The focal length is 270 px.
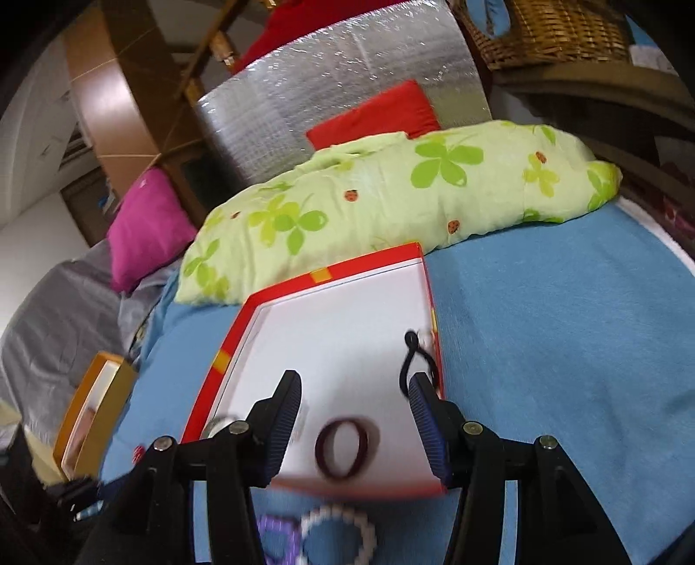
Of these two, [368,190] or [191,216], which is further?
[191,216]

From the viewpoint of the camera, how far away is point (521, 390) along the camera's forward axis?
166 mm

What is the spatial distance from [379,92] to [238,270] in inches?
28.86

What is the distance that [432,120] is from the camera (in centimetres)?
63.3

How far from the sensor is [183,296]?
45.6cm

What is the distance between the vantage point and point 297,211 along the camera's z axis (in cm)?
37.1

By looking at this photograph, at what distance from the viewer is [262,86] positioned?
2.140 ft

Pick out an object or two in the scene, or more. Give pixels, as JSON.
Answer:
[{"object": "dark maroon hair band", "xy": [346, 448]}]

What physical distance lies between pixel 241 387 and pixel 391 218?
278mm

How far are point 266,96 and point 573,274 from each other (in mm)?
1002

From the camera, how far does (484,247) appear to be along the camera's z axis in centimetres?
30.0

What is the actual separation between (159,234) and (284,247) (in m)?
0.59

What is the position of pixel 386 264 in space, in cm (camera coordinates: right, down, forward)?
(4.4, -5.4, 33.0)

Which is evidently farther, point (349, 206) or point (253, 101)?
point (253, 101)

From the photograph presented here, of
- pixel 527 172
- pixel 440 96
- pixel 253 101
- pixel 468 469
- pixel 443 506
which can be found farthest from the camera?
pixel 253 101

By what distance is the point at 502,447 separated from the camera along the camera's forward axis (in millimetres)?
64

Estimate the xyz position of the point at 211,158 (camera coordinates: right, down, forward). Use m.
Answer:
(-0.578, -0.607, 0.861)

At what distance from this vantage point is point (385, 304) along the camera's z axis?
0.29m
